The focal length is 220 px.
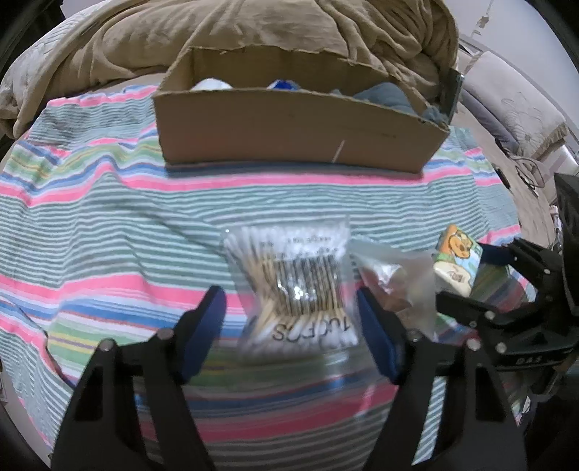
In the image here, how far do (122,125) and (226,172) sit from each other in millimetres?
180

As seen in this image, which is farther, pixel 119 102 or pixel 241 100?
pixel 119 102

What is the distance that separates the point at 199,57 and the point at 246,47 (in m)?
0.050

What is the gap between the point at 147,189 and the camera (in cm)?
13.7

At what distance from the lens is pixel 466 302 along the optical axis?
10.7 cm

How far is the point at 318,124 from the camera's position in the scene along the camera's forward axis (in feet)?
0.471

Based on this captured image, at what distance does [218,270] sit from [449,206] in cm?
23.1

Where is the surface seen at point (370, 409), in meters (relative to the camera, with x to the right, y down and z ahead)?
(0.044, 0.094, 0.084)

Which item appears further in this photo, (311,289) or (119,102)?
(119,102)

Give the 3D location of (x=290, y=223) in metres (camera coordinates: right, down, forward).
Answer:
(0.002, -0.007, 0.142)

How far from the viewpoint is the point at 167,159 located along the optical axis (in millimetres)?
152

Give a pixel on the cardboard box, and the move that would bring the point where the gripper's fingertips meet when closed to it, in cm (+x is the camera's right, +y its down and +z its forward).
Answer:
(289, 129), offset (0.2, -10.9, 1.6)

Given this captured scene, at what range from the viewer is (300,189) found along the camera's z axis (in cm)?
16.2

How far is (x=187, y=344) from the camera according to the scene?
66 mm

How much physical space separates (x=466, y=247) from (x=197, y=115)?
0.235 metres

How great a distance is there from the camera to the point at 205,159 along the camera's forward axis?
0.161m

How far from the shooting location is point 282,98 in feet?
0.393

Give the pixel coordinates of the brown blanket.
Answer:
(254,32)

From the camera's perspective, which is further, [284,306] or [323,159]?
[323,159]
